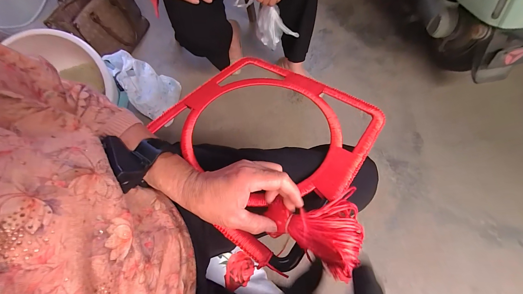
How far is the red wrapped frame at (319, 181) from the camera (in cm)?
38.9
